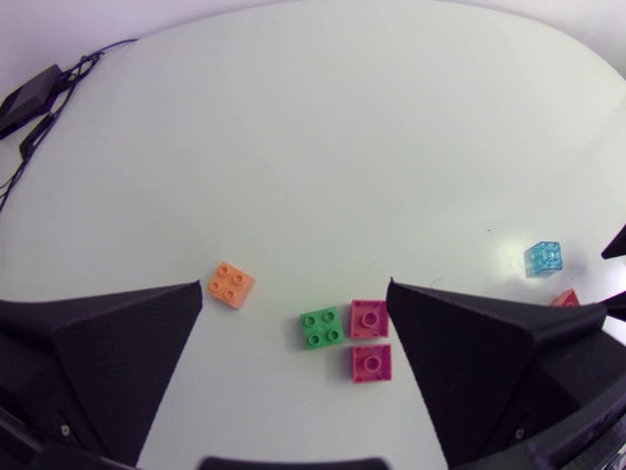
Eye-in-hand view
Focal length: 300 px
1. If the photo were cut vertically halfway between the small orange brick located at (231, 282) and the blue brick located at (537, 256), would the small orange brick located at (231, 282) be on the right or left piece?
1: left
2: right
1
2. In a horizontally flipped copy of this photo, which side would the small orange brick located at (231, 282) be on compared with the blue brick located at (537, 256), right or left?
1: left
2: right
2
